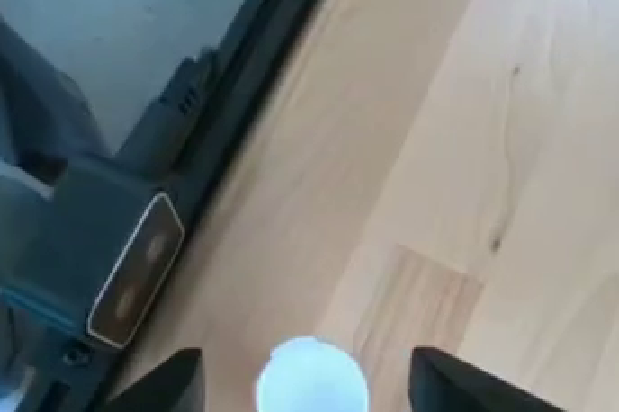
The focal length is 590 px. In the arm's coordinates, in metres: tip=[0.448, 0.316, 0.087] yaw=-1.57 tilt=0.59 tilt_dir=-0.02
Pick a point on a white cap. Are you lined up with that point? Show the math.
White cap: at (313, 400)
Going straight down, the gripper lands at: (298, 388)
Gap right in the picture ≈ 0.004 m
Gap up in the picture ≈ -0.003 m
Picture right, in the arm's axes = (cos(yaw), sin(yaw)) = (cos(-1.57), sin(-1.57)) = (0.001, -1.000)
Picture up, in the arm's axes = (-sin(yaw), cos(yaw)) = (1.000, 0.001)
Move = gap right × picture right + gap up × picture up = 0.004 × (0.001, -1.000) + (-0.003) × (1.000, 0.001) = (-0.003, -0.004) m
Target = tip + move = (0.448, 0.316) + (-0.003, -0.004) = (0.445, 0.312) m
Length of the move = √((-0.003)² + (-0.004)²) = 0.005 m
Lined up (within 0.02 m)? 0.005 < 0.02, so yes
